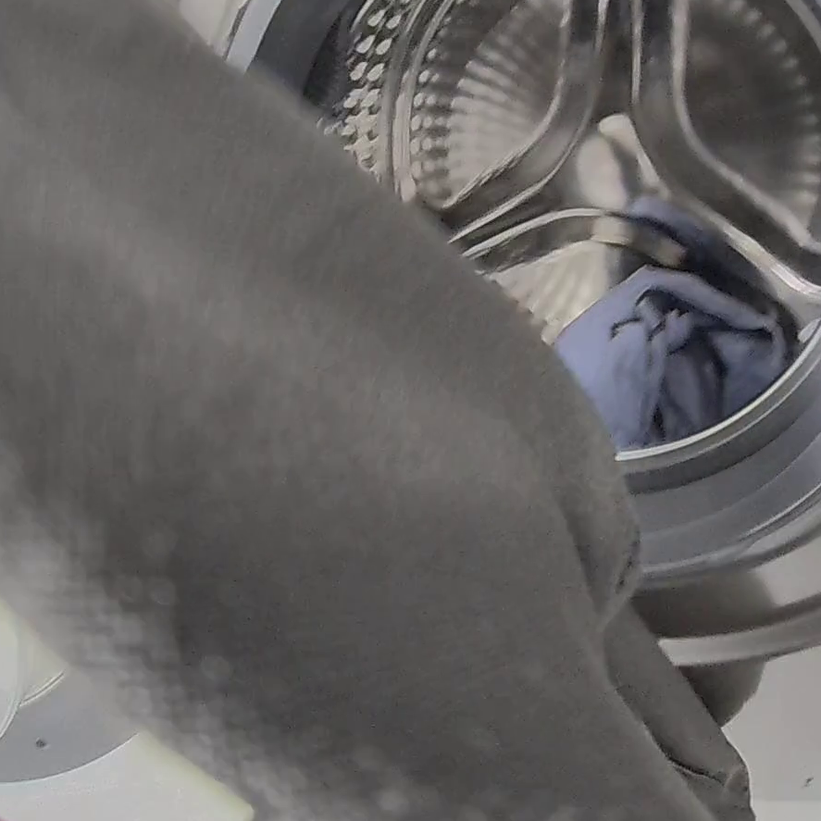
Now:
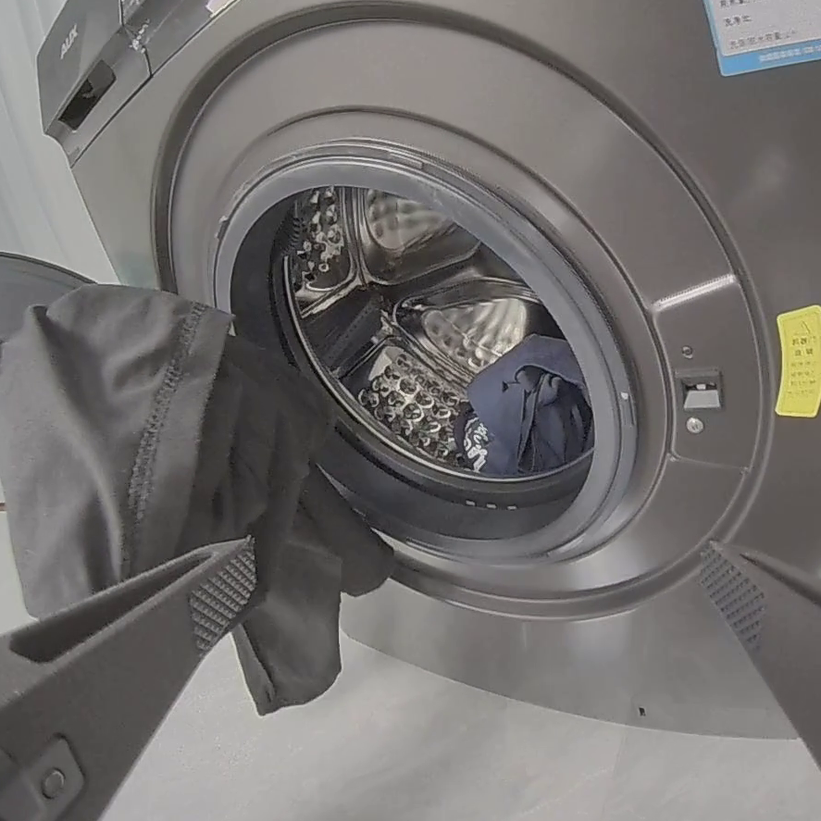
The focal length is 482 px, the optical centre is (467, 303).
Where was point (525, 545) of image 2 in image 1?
[716, 529]
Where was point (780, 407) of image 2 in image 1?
out of view
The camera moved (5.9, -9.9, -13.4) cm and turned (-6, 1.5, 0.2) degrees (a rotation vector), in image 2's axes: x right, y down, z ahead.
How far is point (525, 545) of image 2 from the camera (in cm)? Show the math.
In image 1: (716, 529)
Lens distortion: too large to triangulate
Estimated depth: about 32.4 cm
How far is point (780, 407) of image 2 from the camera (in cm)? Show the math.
In image 1: out of view, so can't triangulate
Estimated depth: about 19.5 cm
